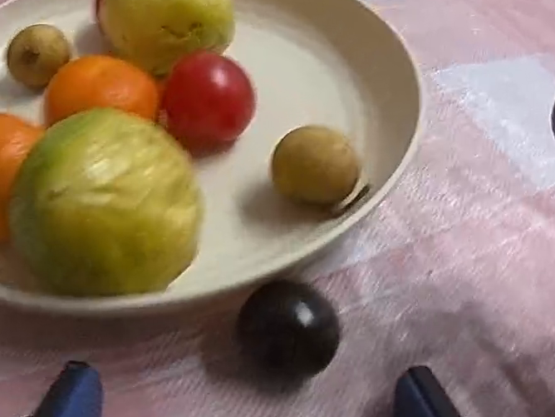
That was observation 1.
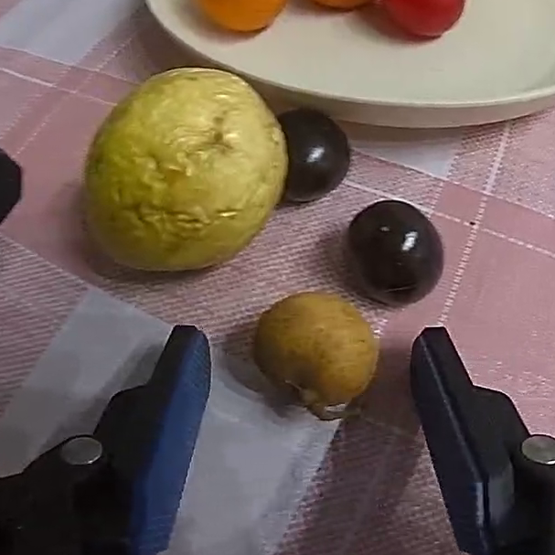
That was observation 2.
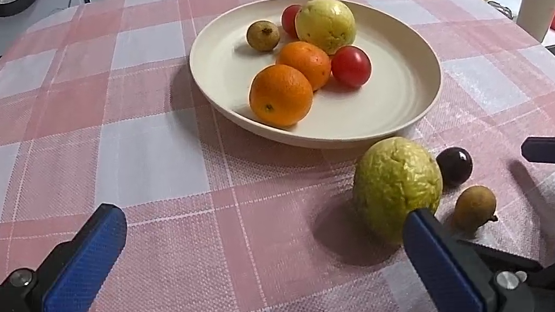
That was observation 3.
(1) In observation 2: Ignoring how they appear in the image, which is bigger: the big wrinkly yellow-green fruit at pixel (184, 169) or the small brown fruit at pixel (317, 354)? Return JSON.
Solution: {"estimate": "big wrinkly yellow-green fruit"}
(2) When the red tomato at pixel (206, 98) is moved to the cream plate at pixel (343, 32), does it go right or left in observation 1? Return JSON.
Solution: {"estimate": "right"}
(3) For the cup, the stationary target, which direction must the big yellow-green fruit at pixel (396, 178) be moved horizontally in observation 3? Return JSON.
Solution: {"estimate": "right"}
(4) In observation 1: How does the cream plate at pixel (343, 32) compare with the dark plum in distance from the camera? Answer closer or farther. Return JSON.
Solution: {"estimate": "farther"}
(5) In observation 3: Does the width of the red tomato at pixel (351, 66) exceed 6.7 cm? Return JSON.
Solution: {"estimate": false}
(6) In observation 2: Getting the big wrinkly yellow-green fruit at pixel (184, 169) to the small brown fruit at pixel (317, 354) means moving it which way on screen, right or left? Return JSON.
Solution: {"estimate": "right"}
